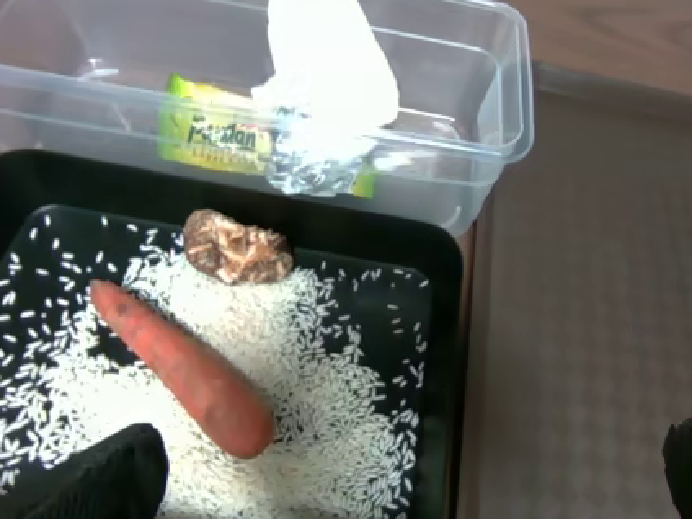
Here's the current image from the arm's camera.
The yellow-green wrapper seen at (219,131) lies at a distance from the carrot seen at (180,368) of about 11.8 centimetres.
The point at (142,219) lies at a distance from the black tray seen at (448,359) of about 20.4 centimetres.
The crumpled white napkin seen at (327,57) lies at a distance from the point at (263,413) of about 22.5 centimetres.
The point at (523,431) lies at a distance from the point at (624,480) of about 6.1 centimetres.
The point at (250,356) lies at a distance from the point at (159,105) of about 13.7 centimetres.
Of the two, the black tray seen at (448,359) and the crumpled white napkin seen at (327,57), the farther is the crumpled white napkin.
